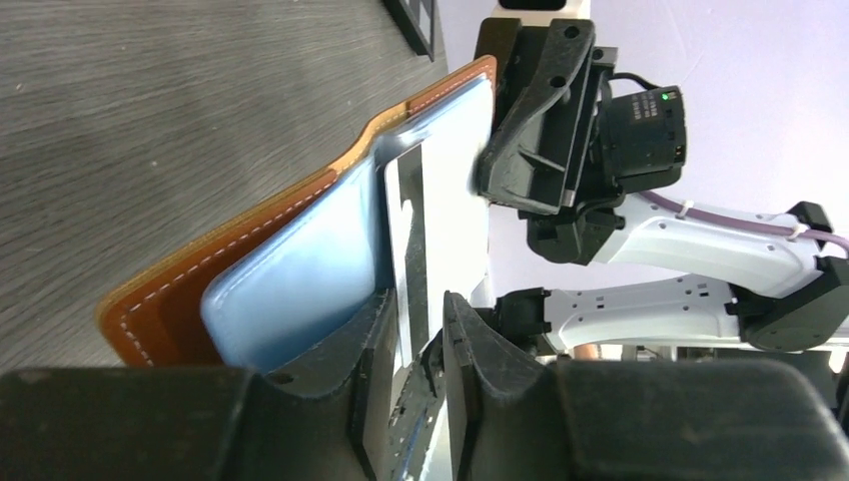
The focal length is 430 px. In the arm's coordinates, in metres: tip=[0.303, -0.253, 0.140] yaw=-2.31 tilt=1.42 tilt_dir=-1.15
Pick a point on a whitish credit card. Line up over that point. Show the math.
Whitish credit card: at (410, 220)
Spot straight below the gripper: (415, 294)
Error right in the picture ≈ -0.018 m
Error up in the picture ≈ 0.021 m
Picture right, in the arm's axes = (cos(yaw), sin(yaw)) = (cos(-2.31), sin(-2.31)) = (-0.674, -0.739)
Picture up, in the arm's axes = (-sin(yaw), cos(yaw)) = (0.739, -0.674)
Move = error right * picture right + error up * picture up = -0.018 * (-0.674, -0.739) + 0.021 * (0.739, -0.674) = (0.028, -0.001) m
New position = tip + move = (0.303, -0.253) + (0.028, -0.001) = (0.331, -0.254) m
Distance to move = sqrt(0.028^2 + (-0.001)^2) = 0.028 m
Lined up already (within 0.02 m)? 0.028 >= 0.02, so no
